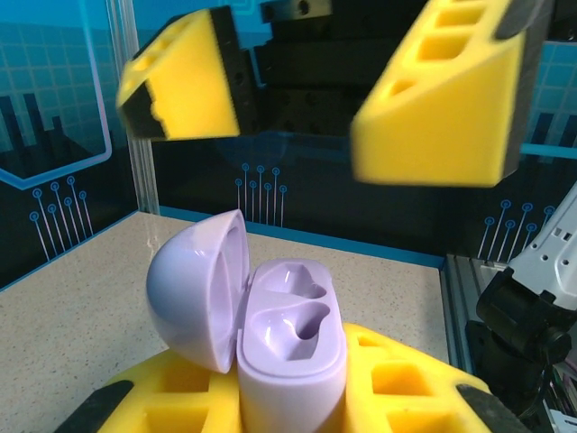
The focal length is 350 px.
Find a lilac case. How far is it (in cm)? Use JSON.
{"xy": [275, 319], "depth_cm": 7.1}
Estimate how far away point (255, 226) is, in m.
0.826
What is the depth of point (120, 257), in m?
0.679
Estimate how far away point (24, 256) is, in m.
0.635
